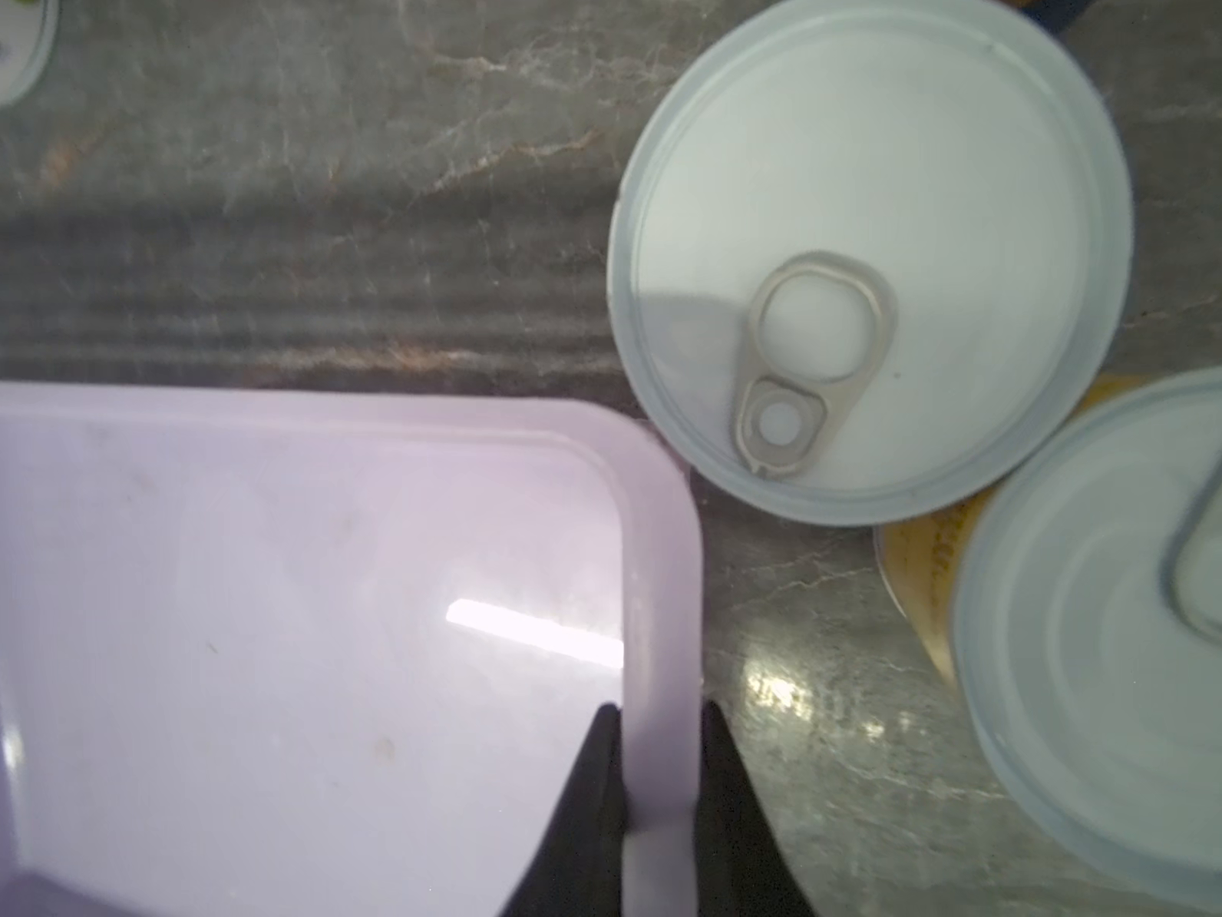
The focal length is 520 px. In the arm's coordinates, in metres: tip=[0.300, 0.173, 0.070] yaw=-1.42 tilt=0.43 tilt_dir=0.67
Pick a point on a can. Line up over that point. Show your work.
Can: pixel (1167, 611)
Spot straight below the gripper: (652, 740)
Offset right in the picture ≈ 0.078 m
Offset up in the picture ≈ 0.030 m
Picture right, in the arm's axes = (cos(yaw), sin(yaw)) = (cos(-1.42), sin(-1.42)) = (0.150, -0.989)
Picture up, in the arm's axes = (-sin(yaw), cos(yaw)) = (0.989, 0.150)
Move = offset right × picture right + offset up × picture up = 0.078 × (0.150, -0.989) + 0.030 × (0.989, 0.150) = (0.041, -0.073) m
New position = tip + move = (0.300, 0.173) + (0.041, -0.073) = (0.341, 0.100) m
Length of the move = √(0.041² + (-0.073)²) = 0.084 m
Lined up already (within 0.02 m)? 0.084 ≥ 0.02, so no
